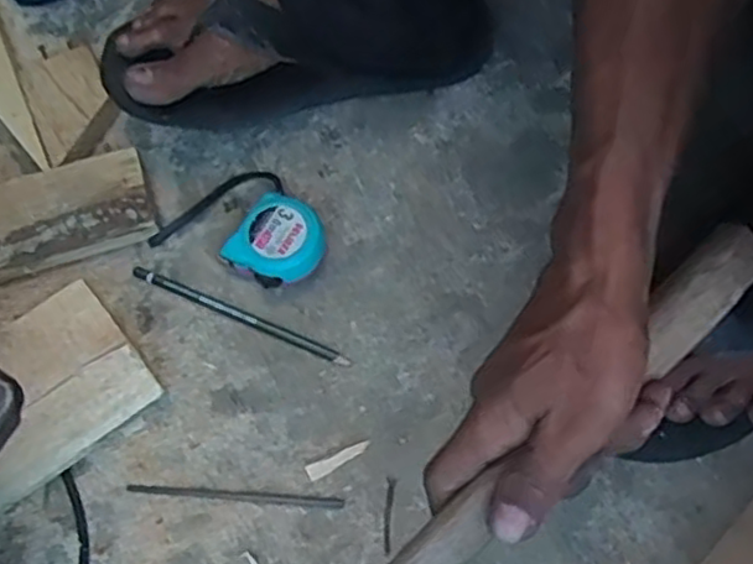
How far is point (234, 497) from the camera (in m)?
0.525
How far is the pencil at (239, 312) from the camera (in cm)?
55.6
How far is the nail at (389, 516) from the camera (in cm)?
51.5
